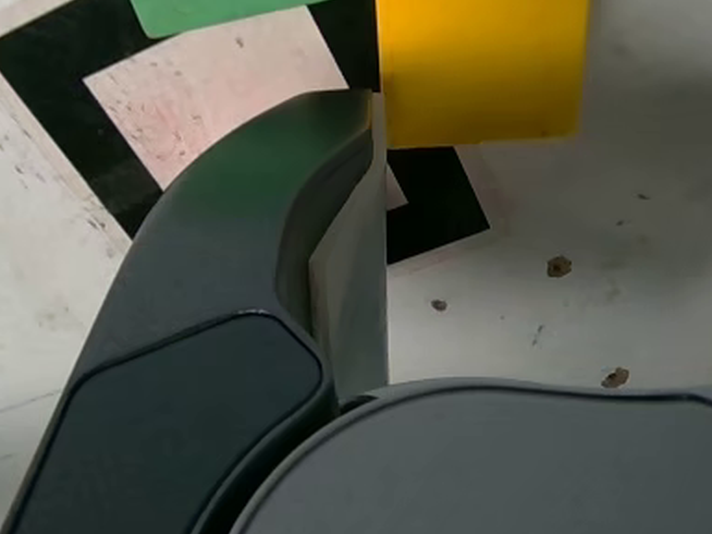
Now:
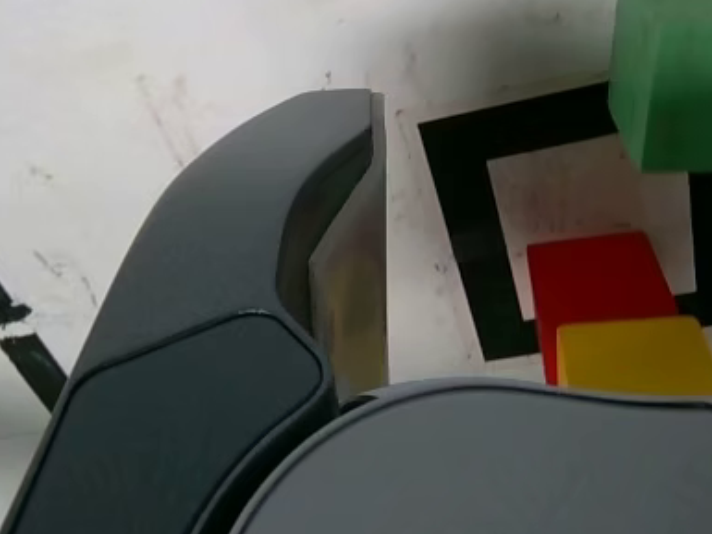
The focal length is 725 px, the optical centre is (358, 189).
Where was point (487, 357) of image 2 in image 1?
hidden
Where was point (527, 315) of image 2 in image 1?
hidden
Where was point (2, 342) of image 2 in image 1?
out of view
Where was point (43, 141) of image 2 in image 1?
out of view
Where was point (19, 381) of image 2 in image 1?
out of view
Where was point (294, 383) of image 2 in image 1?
on the gripper
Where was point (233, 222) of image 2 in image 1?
on the gripper
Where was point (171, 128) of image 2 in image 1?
out of view
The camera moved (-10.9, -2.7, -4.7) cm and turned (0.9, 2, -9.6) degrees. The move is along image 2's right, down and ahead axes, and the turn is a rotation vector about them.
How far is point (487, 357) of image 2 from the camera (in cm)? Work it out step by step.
Match in image 1: hidden, so can't triangulate
Estimated depth ~ 26.6 cm
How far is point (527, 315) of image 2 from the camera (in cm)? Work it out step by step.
Match in image 1: hidden, so can't triangulate
Estimated depth ~ 25.2 cm
